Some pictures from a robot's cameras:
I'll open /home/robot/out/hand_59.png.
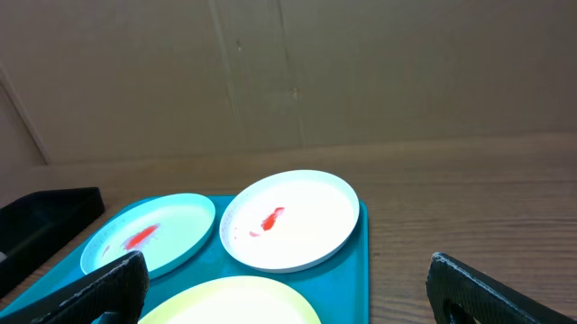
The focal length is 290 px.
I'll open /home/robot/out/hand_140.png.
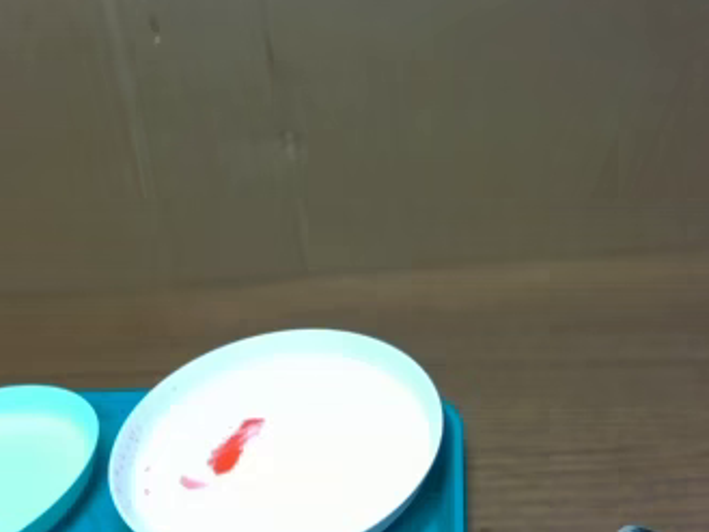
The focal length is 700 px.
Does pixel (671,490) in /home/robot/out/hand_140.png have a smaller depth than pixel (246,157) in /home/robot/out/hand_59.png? Yes.
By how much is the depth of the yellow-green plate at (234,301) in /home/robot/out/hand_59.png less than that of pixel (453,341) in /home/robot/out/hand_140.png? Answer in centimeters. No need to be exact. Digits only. 22
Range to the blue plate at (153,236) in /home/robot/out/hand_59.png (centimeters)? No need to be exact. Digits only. 44
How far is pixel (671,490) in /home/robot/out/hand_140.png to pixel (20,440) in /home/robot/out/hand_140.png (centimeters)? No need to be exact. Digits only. 39
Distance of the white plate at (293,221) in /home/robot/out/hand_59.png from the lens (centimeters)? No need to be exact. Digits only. 40
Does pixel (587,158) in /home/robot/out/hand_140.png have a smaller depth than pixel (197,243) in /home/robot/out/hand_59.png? No.
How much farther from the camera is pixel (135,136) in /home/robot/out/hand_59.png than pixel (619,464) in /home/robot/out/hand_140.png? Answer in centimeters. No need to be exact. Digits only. 41
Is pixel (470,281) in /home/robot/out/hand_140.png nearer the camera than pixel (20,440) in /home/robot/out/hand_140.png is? No.
